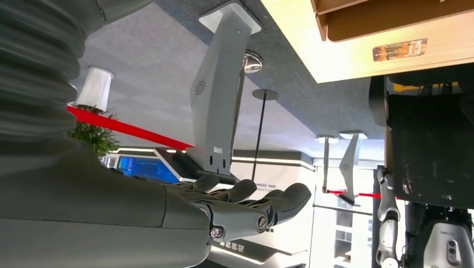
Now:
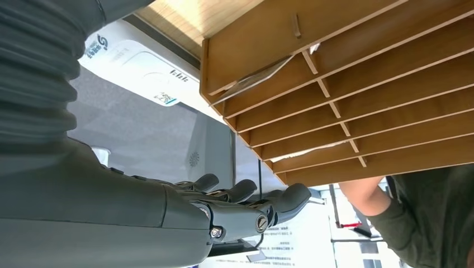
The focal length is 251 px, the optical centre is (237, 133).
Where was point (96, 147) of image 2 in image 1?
[98, 68]
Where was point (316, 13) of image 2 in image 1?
out of view
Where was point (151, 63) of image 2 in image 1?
out of view
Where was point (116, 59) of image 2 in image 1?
out of view
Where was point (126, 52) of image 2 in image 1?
out of view
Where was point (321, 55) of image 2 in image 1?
out of view
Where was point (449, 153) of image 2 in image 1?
out of view
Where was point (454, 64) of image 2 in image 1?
out of view
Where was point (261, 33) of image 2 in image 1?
out of view
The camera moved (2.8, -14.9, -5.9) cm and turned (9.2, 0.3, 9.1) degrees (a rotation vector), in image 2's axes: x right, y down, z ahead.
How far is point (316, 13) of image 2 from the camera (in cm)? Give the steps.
In image 1: out of view, so can't triangulate
Depth ≈ 18.0 cm
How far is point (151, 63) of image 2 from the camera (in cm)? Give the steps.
In image 1: out of view, so can't triangulate
Depth ≈ 25.5 cm
